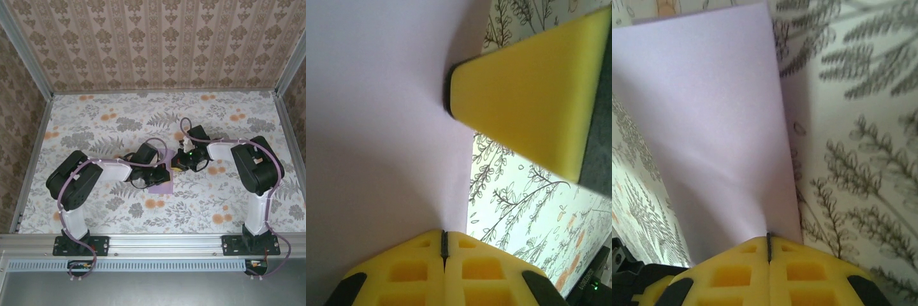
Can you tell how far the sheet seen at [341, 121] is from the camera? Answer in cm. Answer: The sheet seen at [341, 121] sits 5.7 centimetres from the camera.
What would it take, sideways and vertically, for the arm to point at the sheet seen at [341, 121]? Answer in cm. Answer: Getting the TCP in line with the sheet seen at [341, 121] takes 2.4 centimetres left and 5.4 centimetres up.
